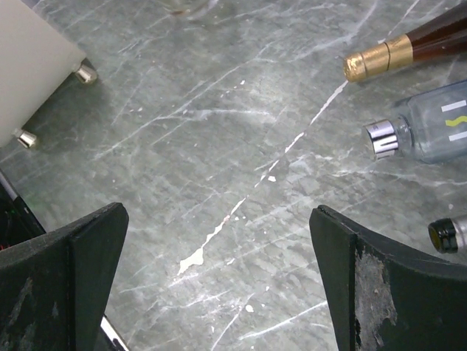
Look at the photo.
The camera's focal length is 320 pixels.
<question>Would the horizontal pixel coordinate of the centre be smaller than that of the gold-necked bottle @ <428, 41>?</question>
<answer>yes</answer>
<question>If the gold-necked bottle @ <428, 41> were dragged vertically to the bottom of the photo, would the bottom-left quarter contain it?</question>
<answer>no</answer>
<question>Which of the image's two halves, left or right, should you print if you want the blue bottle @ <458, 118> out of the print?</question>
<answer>left</answer>
